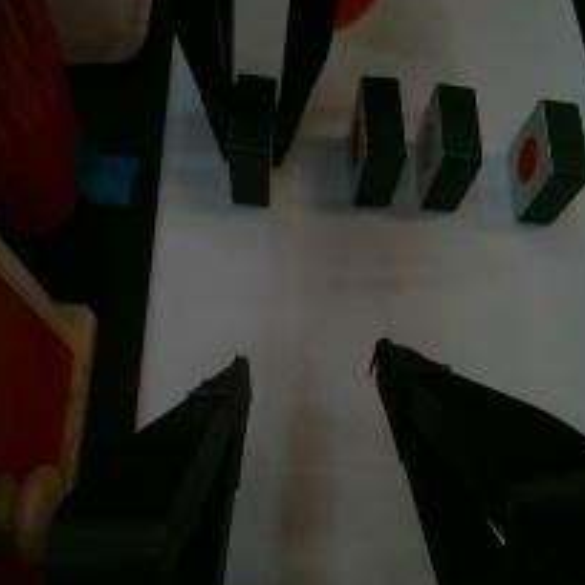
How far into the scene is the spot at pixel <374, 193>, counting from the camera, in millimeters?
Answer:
207 millimeters
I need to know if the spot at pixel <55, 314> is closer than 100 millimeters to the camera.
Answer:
nope
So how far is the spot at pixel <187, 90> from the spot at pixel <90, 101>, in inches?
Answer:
1.9 inches
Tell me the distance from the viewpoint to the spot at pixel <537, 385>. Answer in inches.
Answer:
7.6 inches
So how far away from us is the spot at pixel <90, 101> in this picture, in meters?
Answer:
0.227 meters
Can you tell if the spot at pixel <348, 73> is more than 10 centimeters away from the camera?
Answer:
yep
